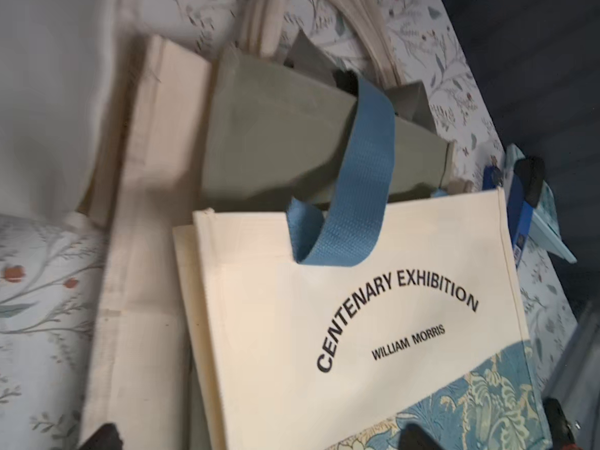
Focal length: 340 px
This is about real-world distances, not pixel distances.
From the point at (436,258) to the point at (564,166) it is 39.7 cm.
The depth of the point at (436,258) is 32.0 cm.
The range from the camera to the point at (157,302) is 20.3 cm.
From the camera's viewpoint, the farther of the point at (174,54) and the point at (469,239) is the point at (469,239).
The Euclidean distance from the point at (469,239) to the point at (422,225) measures 6.8 cm.
